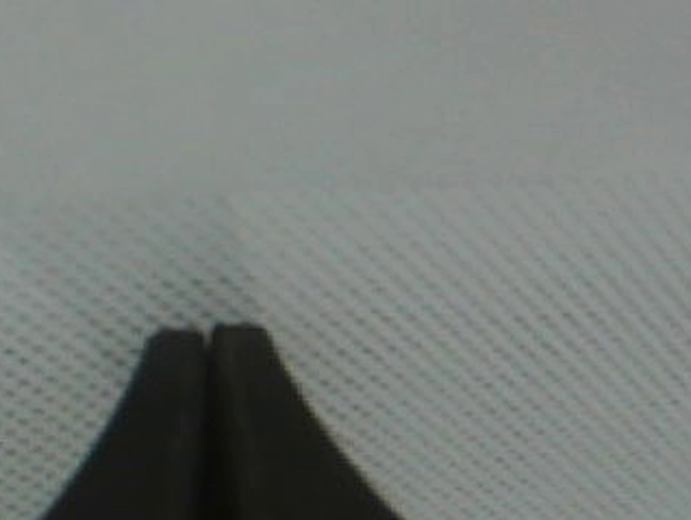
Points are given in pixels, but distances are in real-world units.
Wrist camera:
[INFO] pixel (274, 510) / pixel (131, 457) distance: 1.4 cm.
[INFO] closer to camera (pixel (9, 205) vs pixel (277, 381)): Pixel (277, 381).
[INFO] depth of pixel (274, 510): 8.4 cm.
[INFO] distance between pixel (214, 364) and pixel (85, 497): 2.6 cm.
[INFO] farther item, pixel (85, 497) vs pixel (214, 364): Pixel (214, 364).
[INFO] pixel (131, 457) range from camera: 9.1 cm.
